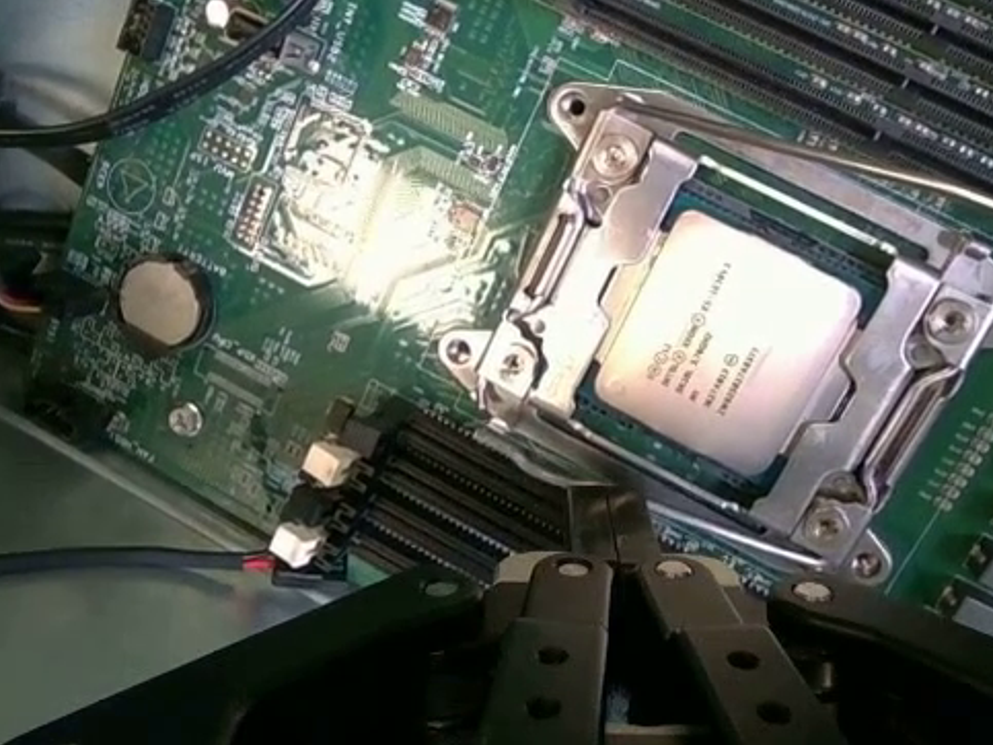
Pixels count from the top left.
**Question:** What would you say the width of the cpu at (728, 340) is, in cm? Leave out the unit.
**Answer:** 3.8

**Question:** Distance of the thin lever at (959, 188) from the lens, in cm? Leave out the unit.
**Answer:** 14.5

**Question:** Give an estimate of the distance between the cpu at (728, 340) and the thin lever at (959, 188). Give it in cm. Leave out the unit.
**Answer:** 4.9

